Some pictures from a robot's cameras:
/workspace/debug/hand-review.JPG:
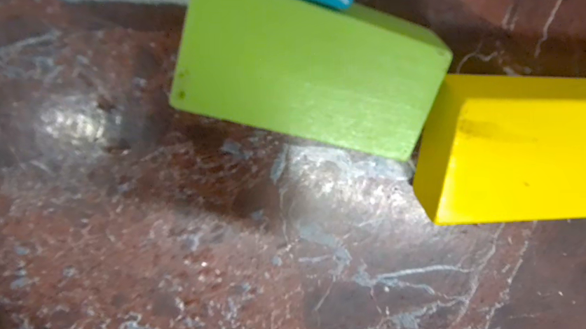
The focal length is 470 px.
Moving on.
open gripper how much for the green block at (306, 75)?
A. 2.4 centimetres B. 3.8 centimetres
A
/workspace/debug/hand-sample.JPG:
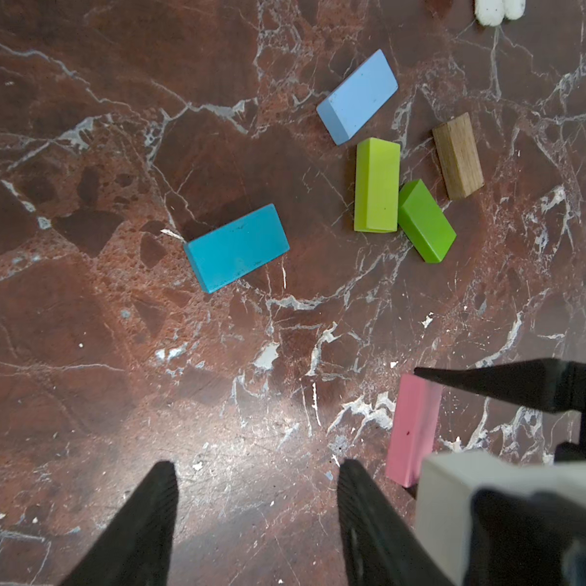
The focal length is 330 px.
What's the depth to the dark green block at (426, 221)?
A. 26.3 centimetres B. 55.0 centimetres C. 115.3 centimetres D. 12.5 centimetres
A
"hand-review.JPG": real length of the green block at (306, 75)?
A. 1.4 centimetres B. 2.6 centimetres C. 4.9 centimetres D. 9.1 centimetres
C
